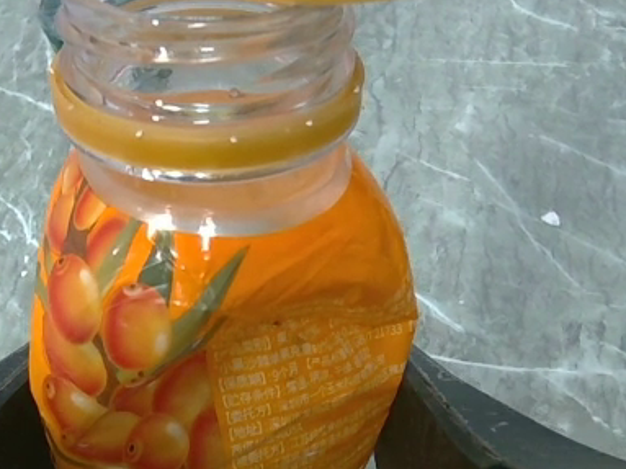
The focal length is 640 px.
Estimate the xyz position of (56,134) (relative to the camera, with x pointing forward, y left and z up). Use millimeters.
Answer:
(444, 183, 71)

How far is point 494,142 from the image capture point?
38.3 centimetres

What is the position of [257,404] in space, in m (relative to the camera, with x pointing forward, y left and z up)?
(0.092, 0.008, -0.025)

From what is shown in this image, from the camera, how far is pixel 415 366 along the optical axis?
114 mm

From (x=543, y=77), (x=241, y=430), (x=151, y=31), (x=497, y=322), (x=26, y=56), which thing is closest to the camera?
(x=151, y=31)

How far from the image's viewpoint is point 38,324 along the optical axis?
0.086 meters

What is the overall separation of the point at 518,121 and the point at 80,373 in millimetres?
353

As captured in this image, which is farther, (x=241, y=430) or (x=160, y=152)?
(x=241, y=430)

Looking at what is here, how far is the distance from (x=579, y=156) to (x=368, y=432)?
30.2cm

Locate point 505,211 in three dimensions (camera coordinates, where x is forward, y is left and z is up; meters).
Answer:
(0.355, -0.103, 0.012)

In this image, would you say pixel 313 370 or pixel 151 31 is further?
pixel 313 370

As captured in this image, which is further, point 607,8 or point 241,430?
point 607,8

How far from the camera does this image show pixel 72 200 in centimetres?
8.2

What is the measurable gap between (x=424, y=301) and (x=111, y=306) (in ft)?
0.879

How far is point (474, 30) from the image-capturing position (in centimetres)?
43.9

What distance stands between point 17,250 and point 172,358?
351mm

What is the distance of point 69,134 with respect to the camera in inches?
3.02

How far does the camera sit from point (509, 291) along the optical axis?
1.078ft

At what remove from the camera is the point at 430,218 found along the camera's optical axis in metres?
0.360

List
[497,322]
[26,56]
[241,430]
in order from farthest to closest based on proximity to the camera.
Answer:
[26,56] → [497,322] → [241,430]

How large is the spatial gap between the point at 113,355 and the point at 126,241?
0.015 meters

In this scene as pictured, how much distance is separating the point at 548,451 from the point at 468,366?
9.29 inches

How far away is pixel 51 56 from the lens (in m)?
0.495
